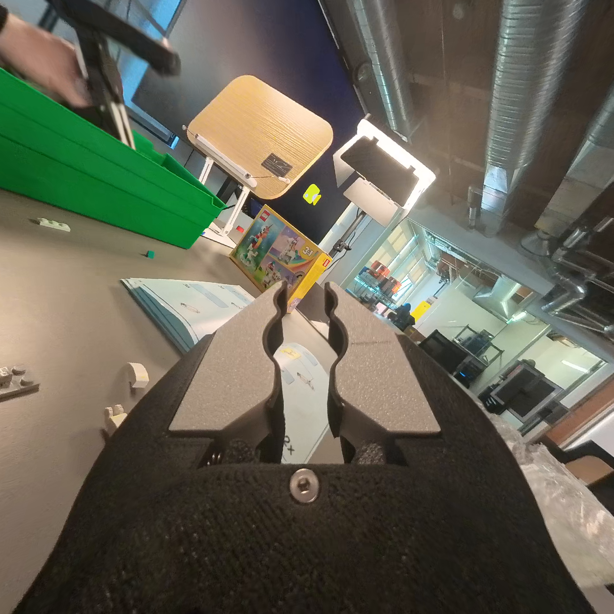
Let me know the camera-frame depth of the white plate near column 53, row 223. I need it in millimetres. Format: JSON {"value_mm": 257}
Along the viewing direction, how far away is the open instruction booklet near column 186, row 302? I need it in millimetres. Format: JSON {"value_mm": 268}
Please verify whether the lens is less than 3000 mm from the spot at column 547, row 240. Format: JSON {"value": false}
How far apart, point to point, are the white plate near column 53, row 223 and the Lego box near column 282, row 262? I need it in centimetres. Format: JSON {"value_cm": 32.4}
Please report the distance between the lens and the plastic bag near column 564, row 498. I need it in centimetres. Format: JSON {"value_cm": 31.0}
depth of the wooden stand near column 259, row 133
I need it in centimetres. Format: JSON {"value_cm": 62.2}
